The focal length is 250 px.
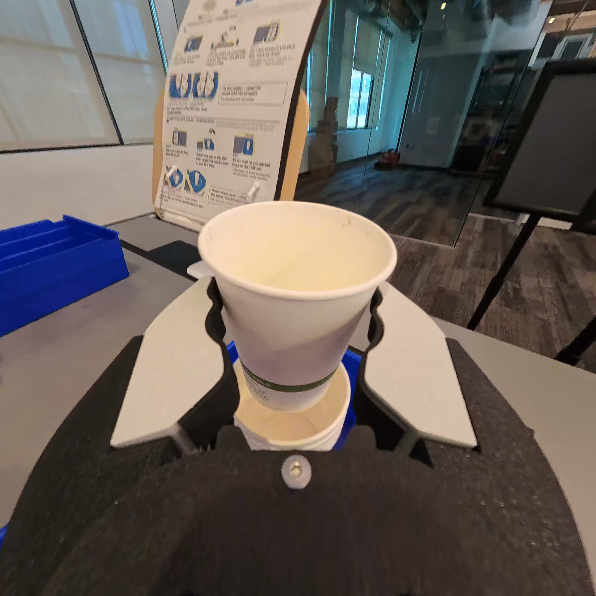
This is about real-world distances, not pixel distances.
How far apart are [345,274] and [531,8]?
669.9 centimetres

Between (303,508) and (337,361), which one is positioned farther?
(337,361)

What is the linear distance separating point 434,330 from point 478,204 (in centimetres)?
464.7

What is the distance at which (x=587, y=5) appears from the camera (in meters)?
3.341

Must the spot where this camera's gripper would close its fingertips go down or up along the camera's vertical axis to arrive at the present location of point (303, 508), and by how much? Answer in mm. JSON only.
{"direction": "down", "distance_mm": 47}

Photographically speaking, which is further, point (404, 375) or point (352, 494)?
point (404, 375)

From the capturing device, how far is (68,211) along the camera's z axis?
2378 millimetres

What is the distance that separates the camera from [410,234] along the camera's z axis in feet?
8.852

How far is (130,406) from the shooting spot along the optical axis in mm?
63

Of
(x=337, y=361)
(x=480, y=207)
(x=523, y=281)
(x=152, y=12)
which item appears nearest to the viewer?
(x=337, y=361)

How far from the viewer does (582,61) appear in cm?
51.5

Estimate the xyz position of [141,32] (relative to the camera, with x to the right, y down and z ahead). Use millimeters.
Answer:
(-1536, -2603, 2448)

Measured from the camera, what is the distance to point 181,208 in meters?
0.469

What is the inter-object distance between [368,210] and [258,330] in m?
3.657

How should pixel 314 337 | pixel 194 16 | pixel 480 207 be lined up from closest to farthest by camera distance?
pixel 314 337
pixel 194 16
pixel 480 207

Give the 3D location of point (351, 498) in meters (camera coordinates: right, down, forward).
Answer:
(0.010, 0.036, 0.045)

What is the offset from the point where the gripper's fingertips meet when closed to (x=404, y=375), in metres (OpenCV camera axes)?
(0.032, 0.033, -0.069)

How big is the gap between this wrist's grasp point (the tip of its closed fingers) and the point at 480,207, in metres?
4.424

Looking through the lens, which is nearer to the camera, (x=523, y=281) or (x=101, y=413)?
(x=101, y=413)

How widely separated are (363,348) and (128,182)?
330.4 centimetres

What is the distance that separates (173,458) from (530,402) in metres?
0.445

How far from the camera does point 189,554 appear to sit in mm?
39

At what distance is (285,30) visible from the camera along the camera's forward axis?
0.336m

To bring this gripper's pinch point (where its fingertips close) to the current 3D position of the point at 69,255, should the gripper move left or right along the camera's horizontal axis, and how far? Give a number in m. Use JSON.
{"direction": "left", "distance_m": 0.406}

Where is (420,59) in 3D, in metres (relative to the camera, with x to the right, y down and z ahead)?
(2.394, -4.663, 4.888)

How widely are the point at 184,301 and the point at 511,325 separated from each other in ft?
6.418

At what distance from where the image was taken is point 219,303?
0.386 feet
